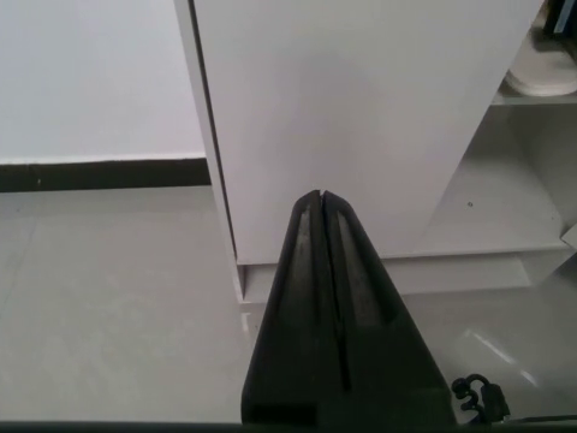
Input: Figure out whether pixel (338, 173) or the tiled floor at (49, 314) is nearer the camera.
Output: pixel (338, 173)
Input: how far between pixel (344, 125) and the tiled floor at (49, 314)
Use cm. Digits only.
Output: 58.5
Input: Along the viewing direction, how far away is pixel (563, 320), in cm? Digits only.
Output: 66.7
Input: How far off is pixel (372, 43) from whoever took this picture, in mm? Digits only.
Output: 310
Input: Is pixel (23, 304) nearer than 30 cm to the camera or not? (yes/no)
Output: no
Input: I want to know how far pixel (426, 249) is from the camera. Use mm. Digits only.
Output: 566
